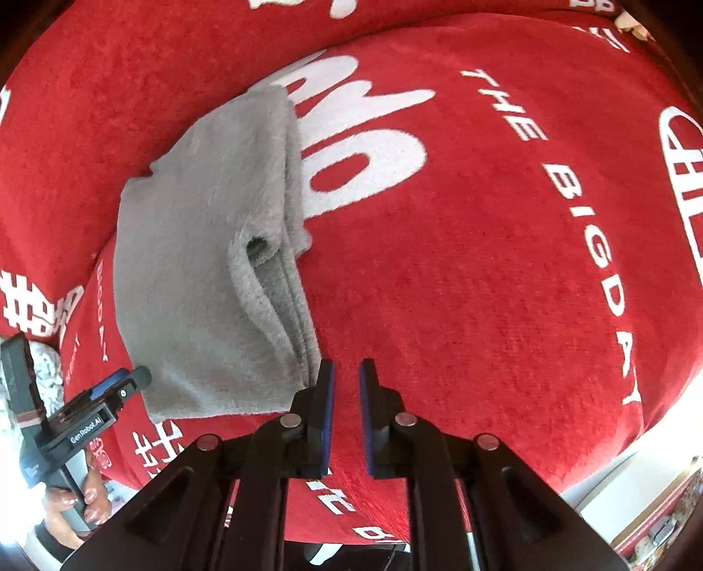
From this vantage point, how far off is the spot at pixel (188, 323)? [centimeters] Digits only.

16.3

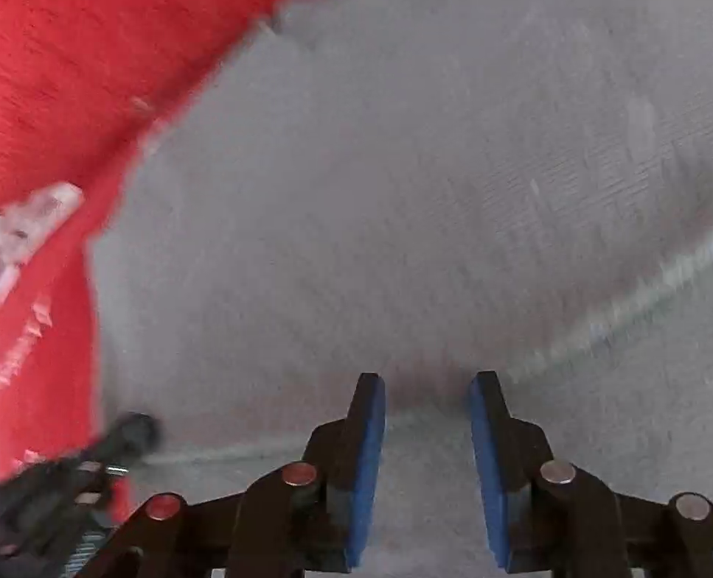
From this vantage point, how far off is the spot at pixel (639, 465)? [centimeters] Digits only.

9.9

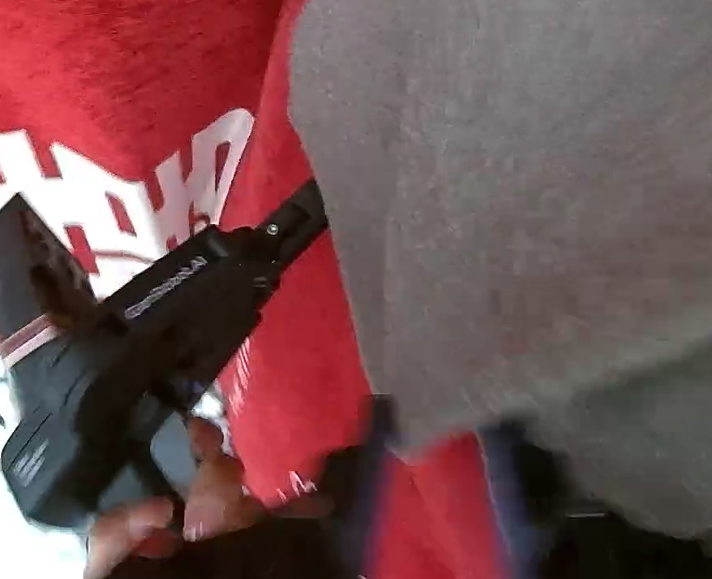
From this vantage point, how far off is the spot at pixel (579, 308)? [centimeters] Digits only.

9.1

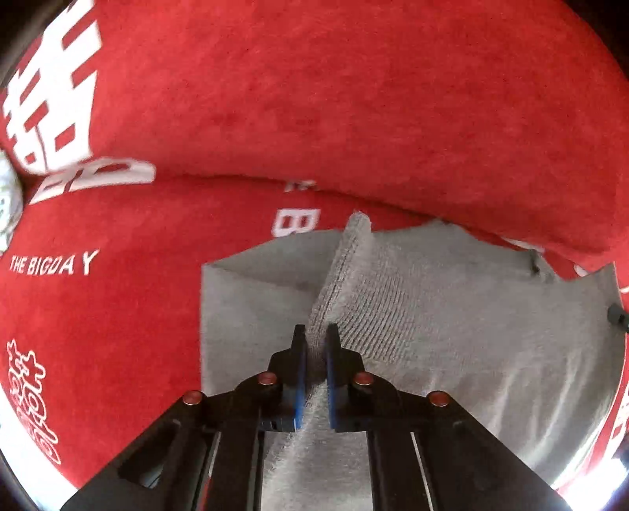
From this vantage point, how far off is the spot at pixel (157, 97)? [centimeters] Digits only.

9.8

